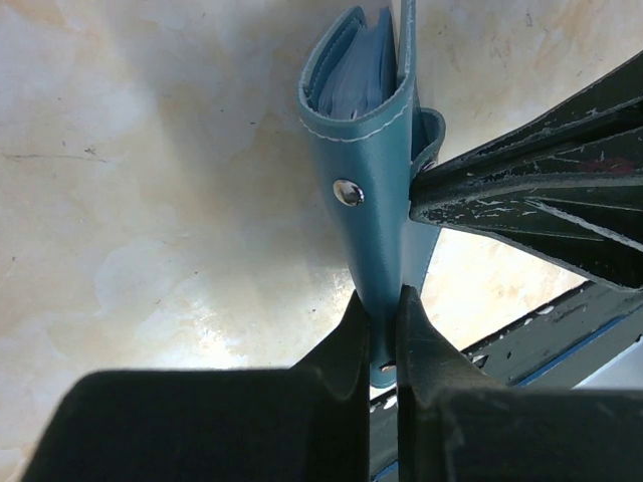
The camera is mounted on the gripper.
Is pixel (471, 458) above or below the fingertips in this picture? below
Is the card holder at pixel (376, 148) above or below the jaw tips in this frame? above
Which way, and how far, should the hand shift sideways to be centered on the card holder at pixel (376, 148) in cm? 0.2cm left
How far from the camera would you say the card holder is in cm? around 7.9cm
